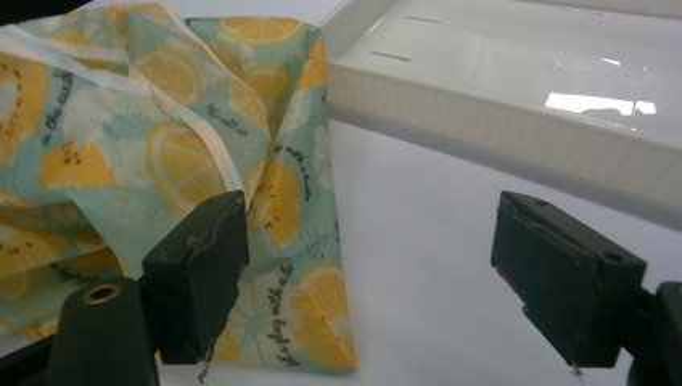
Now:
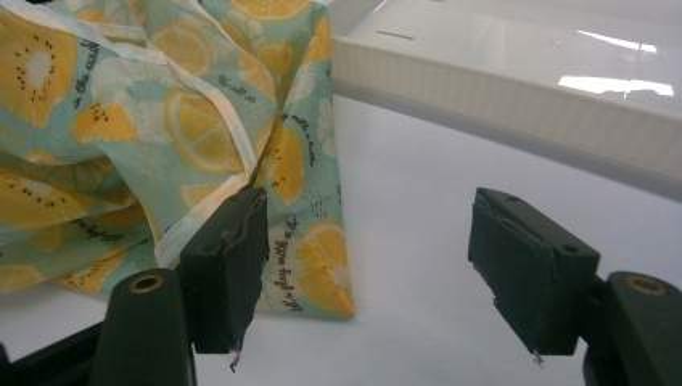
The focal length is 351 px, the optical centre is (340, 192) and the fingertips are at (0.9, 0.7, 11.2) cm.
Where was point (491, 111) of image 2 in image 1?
[495, 138]
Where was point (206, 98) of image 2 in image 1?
[193, 132]
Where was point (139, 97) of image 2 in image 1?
[117, 135]
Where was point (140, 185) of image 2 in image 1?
[115, 238]
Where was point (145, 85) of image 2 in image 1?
[124, 121]
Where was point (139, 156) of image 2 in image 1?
[115, 204]
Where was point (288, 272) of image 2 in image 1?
[283, 324]
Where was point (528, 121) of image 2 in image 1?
[534, 149]
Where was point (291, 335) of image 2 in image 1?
out of view
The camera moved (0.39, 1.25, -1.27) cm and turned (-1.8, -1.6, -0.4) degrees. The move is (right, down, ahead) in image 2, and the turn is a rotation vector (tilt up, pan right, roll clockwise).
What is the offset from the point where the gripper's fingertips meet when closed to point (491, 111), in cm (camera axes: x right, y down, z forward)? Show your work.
Match in image 1: (495, 138)
Lens distortion: small
Without the rotation = (495, 138) rotated by (1.8, 1.6, 0.4) degrees = (508, 127)
Parallax in x = 508 - 491 = 17 px
Pixels from centre = 508 - 340 = 168 px
Depth = (focal length * move right - pixels from centre * move ahead) / parallax = (351 * 0.39 - 168 * (-1.27)) / 17 = (136.89 - (-213.36)) / 17 = 350.25 / 17 = 20.6 cm
Right of the camera = (x - centre x) * depth / focal length = (491 - 340) * 20.6 / 351 = 8.9 cm
Down from the camera = (y - centre y) * depth / focal length = (111 - 192) * 20.6 / 351 = -4.8 cm
From the fingertips = (right, down, depth) - fingertips = (8.9, -4.8, 20.6) - (0.9, 0.7, 11.2) = (8.0, -5.5, 9.4) cm
Between the fingers? no
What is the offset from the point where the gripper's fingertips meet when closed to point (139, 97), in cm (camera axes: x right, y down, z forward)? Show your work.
Match in image 1: (117, 135)
Lens distortion: small
Without the rotation = (117, 135) rotated by (1.8, 1.6, 0.4) degrees = (130, 123)
Parallax in y = 123 - 97 = 26 px
Pixels from centre = 123 - 192 = -69 px
Depth = (focal length * move down - pixels from centre * move ahead) / parallax = (351 * 1.25 - (-69) * (-1.27)) / 26 = (438.75 - 87.63) / 26 = 351.12 / 26 = 13.5 cm
Right of the camera = (x - centre x) * depth / focal length = (139 - 340) * 13.5 / 351 = -7.7 cm
Down from the camera = (y - centre y) * depth / focal length = (97 - 192) * 13.5 / 351 = -3.7 cm
From the fingertips = (right, down, depth) - fingertips = (-7.7, -3.7, 13.5) - (0.9, 0.7, 11.2) = (-8.6, -4.4, 2.3) cm
Between the fingers? no
